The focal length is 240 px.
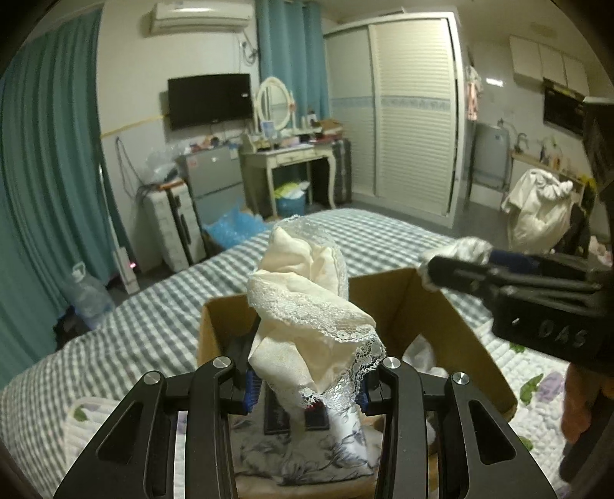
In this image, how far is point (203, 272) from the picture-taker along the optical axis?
39.7 cm

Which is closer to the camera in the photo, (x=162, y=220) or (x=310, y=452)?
(x=310, y=452)

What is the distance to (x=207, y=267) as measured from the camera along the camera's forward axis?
413mm

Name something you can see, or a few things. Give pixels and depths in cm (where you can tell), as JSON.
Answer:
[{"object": "open cardboard box", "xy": [441, 319], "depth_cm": 19.7}, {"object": "cream lace-trimmed cloth", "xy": [307, 307]}]

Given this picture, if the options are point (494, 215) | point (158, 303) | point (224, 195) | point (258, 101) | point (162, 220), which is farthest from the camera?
point (494, 215)

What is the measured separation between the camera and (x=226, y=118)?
1.619 meters

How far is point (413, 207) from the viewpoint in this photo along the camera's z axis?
2.098 metres

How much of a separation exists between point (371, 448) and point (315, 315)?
13.0 centimetres

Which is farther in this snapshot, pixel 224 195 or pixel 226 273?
pixel 224 195

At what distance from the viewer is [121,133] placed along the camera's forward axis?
1136 mm

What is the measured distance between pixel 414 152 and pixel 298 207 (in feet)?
3.877

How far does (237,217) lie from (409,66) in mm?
1943

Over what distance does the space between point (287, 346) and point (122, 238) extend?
6.337 feet

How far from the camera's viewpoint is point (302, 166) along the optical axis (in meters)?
2.258

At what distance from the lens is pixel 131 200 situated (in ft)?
4.555

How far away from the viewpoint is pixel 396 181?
6.953ft

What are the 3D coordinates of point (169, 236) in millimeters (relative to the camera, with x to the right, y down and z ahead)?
(-866, -137, 1344)

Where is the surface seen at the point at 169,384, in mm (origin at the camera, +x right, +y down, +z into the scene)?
(-46, 43, 62)
